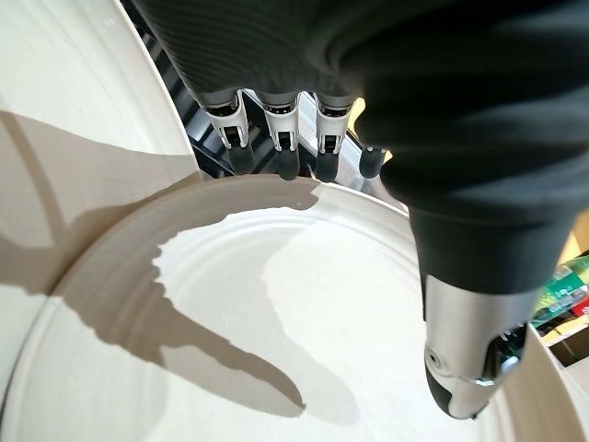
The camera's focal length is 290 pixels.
[INFO] the spot at column 33, row 170 distance to camera (cm): 10.2
[INFO] the spot at column 13, row 244 distance to camera (cm): 9.6
[INFO] the spot at column 192, row 336 distance to camera (cm): 13.8
[INFO] the spot at column 214, row 324 distance to camera (cm): 14.4
[INFO] the spot at column 521, row 55 distance to camera (cm): 4.3
[INFO] the spot at column 456, row 255 distance to camera (cm): 6.0
